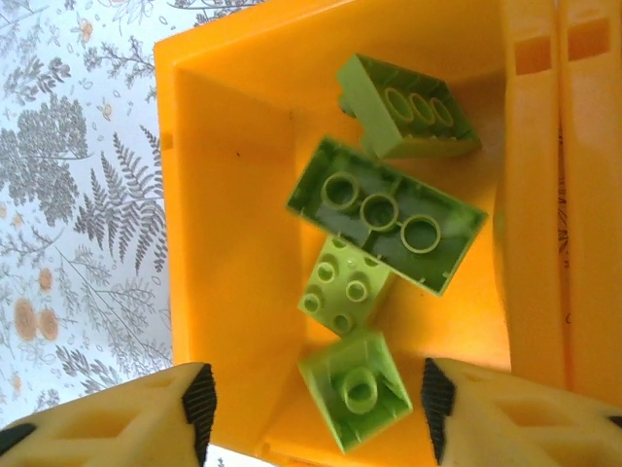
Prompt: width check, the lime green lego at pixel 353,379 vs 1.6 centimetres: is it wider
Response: Yes

